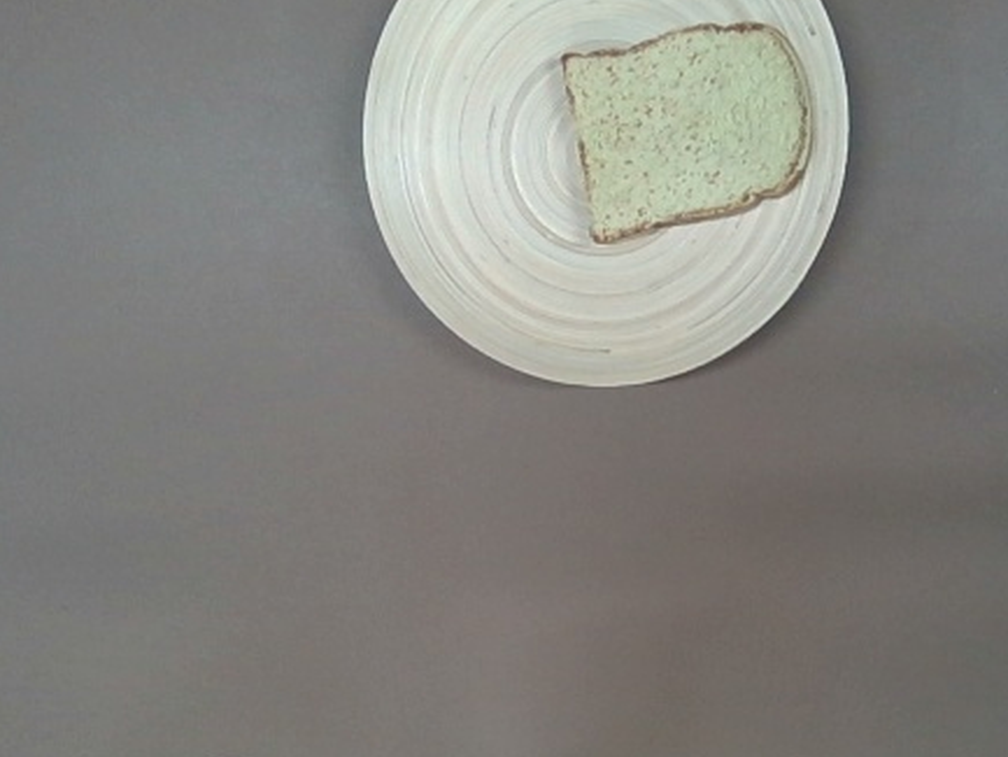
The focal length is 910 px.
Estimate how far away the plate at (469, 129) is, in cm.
56.6
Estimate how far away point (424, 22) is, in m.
0.554
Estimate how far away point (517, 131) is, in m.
0.586
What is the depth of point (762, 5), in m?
0.538
